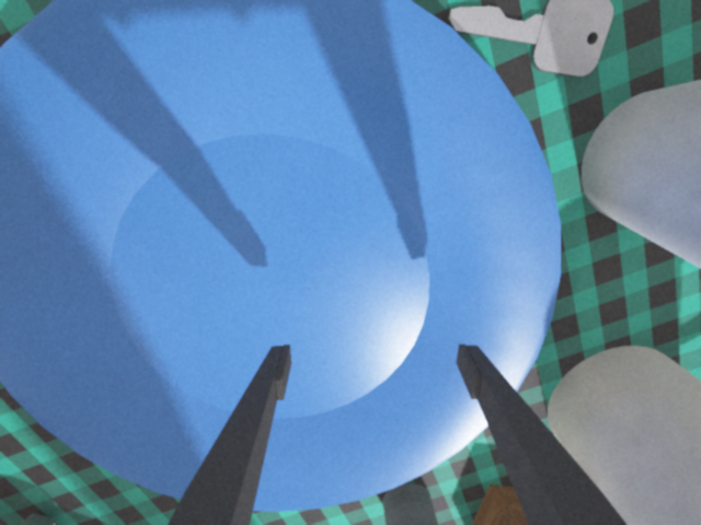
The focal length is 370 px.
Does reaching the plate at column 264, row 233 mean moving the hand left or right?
left
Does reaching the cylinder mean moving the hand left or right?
right
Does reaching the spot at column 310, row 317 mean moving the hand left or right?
left
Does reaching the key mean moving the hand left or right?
right
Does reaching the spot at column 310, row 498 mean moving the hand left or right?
left
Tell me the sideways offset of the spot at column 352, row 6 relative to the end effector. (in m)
left by 0.008m
